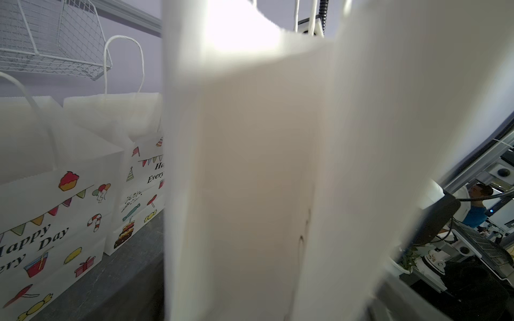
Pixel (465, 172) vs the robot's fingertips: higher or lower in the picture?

higher

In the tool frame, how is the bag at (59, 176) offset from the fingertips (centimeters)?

left: 22 centimeters; down: 2 centimeters; forward: 11 centimeters

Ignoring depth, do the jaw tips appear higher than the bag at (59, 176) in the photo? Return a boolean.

false

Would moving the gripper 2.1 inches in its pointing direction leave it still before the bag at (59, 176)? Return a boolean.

true

